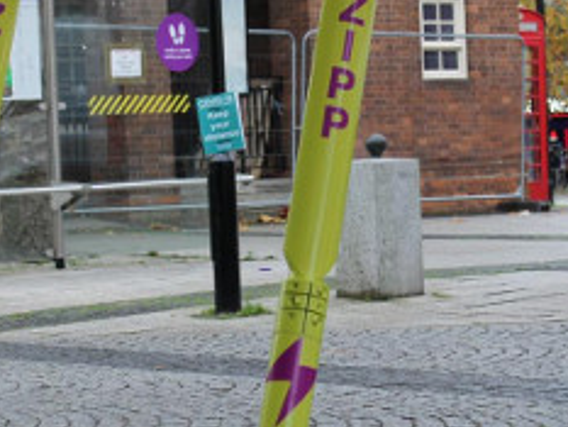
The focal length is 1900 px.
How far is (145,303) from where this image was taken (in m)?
13.3

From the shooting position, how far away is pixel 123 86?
17672 millimetres

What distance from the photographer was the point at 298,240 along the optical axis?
177 inches

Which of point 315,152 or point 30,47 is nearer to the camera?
point 315,152

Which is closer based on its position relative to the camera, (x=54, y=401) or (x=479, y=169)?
(x=54, y=401)

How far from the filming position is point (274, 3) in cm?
2723

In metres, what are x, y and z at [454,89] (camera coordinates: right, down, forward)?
(2.56, -1.87, 28.83)

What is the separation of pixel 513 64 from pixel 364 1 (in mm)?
25199

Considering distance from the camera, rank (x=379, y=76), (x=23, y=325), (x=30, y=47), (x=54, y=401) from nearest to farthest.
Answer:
(x=54, y=401), (x=23, y=325), (x=30, y=47), (x=379, y=76)

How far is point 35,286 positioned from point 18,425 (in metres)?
6.70

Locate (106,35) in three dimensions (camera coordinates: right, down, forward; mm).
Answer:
(-1639, -1637, 17512)

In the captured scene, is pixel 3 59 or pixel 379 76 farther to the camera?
pixel 379 76

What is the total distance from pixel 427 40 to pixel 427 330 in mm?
17651

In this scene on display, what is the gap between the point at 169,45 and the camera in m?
18.1

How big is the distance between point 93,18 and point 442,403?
9554 millimetres

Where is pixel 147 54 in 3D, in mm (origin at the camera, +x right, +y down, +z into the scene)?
(-1292, -1497, 17991)

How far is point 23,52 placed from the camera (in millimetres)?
16130

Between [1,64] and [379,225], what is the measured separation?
835cm

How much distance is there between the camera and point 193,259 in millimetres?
17603

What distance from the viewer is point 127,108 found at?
17.7 m

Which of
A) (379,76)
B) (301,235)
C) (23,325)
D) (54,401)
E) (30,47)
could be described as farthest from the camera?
(379,76)

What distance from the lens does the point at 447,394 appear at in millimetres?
8764

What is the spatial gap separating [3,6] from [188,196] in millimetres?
13690
